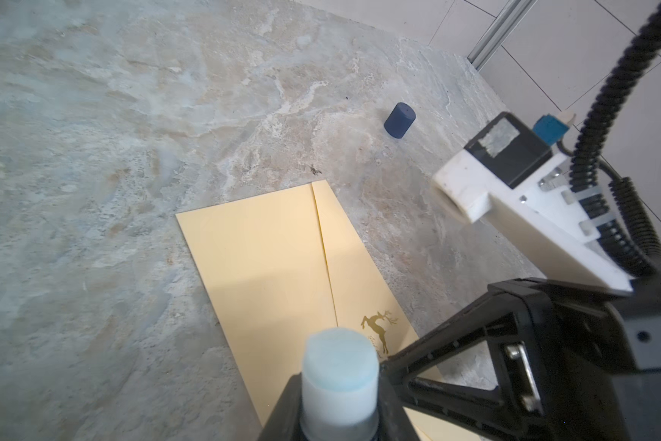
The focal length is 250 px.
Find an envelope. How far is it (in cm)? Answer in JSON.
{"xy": [289, 272], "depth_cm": 16.0}
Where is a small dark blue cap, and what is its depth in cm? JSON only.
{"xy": [403, 116], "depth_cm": 27.1}
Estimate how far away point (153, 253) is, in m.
0.135
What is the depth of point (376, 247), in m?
0.201
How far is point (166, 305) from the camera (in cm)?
12.6
